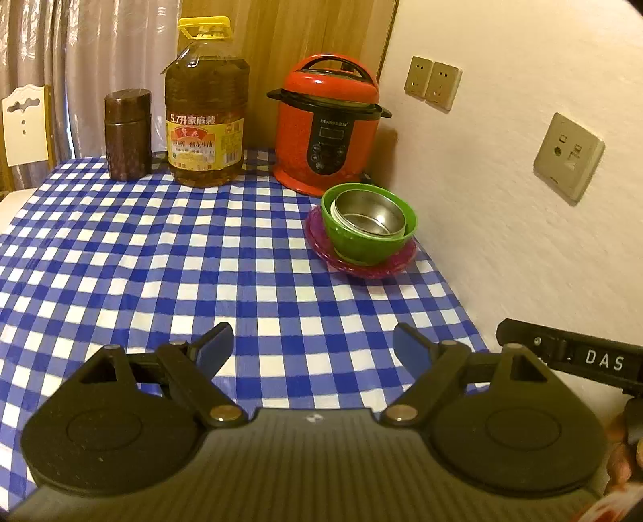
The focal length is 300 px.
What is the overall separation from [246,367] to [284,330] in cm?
7.2

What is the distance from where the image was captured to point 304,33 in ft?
1.873

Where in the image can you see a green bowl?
(368,241)

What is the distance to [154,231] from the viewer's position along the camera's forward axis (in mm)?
466

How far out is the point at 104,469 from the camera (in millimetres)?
35

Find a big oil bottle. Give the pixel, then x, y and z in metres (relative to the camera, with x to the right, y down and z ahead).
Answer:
(205,113), at (-0.199, -0.259, 0.482)

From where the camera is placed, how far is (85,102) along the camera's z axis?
1.108 meters

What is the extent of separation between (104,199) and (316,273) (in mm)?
461

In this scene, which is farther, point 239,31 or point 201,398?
point 239,31

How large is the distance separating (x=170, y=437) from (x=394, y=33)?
32.96 inches

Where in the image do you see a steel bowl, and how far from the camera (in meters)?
[370, 219], 0.489 meters

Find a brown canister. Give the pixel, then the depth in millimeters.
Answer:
(127,135), 511 millimeters

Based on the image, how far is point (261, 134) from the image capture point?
733 millimetres

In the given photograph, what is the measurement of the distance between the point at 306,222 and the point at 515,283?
0.330 metres

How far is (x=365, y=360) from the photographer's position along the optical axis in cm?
35.2

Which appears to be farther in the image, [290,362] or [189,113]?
[189,113]

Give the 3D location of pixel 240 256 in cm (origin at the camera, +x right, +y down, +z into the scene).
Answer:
(-11.4, 0.4, 45.7)

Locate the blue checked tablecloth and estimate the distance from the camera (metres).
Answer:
(161,261), 0.417 metres

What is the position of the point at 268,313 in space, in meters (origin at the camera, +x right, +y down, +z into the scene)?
(-0.060, 0.078, 0.385)

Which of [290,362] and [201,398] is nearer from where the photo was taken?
[201,398]

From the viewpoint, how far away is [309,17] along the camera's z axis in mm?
541

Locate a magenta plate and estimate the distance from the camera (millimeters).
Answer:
(322, 237), 459 millimeters

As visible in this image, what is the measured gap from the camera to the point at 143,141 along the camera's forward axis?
551mm
